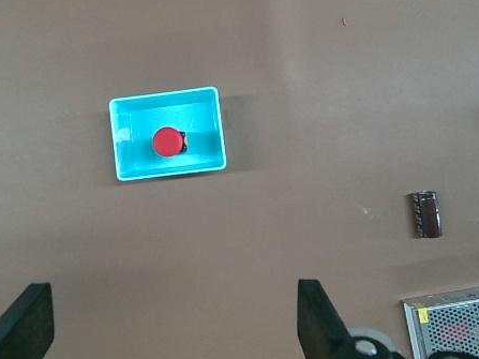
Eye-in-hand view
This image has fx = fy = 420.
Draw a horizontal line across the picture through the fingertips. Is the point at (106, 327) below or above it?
below
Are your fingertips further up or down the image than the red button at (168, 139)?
down
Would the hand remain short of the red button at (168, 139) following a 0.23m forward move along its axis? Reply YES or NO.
YES
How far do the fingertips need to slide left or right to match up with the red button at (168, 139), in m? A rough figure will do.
0.03m left
